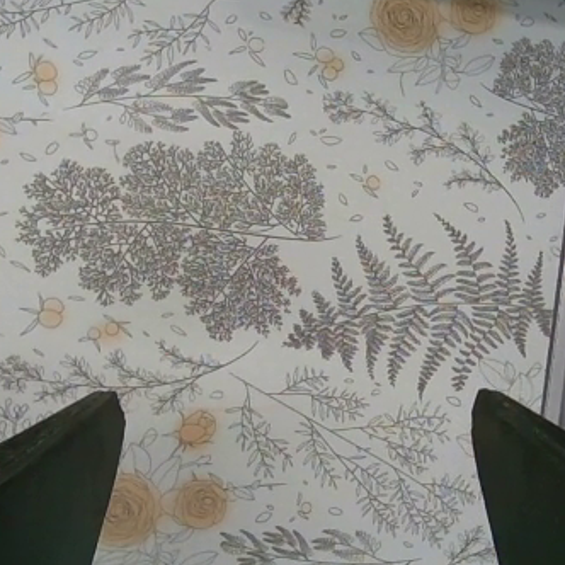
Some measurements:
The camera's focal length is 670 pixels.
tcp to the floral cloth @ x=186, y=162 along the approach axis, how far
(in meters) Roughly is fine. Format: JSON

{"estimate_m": 0.20}

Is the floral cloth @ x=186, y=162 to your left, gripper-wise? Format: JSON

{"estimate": true}

